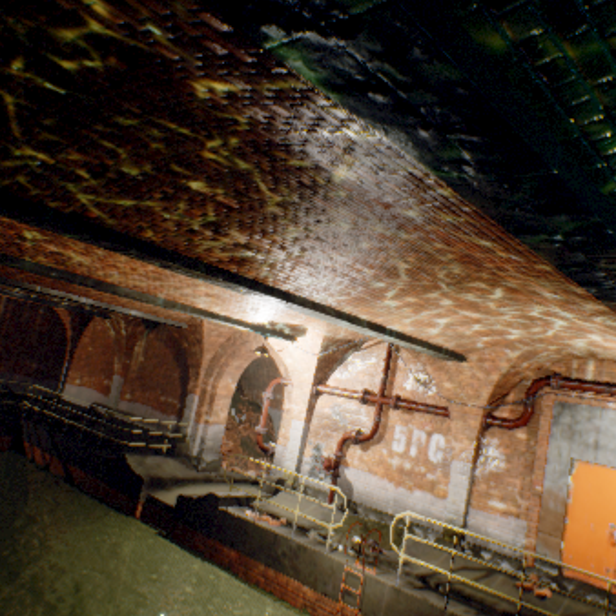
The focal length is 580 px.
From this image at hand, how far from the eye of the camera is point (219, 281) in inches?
300

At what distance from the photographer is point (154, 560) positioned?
1591 cm

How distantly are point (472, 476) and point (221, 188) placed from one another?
378 inches

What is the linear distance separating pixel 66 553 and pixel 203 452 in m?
5.04

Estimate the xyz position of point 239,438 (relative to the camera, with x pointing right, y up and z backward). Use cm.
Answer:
(-257, -494, -2261)

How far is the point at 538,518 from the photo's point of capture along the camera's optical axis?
444 inches

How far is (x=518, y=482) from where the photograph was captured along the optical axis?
11810mm

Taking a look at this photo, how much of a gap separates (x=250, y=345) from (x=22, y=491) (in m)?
10.4

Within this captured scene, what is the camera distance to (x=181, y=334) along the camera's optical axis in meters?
19.6

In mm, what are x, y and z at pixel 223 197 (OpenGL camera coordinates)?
(-787, 1042, -5480)

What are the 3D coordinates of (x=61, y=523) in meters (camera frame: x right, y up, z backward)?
(-7.82, -6.84, -19.21)

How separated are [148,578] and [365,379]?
25.6ft

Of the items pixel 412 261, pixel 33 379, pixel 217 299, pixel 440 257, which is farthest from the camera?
pixel 33 379

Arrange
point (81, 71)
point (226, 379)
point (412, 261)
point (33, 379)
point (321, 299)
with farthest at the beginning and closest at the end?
point (33, 379) → point (226, 379) → point (321, 299) → point (412, 261) → point (81, 71)

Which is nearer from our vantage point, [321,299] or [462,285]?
[462,285]

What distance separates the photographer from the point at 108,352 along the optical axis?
960 inches

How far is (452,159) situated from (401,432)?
12051 mm

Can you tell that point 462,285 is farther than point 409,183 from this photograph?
Yes

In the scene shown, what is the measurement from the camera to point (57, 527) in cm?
1931

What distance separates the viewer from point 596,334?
8237mm

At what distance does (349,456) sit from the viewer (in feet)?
48.8

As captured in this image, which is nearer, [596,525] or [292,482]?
[596,525]

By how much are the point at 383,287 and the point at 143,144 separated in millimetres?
4160
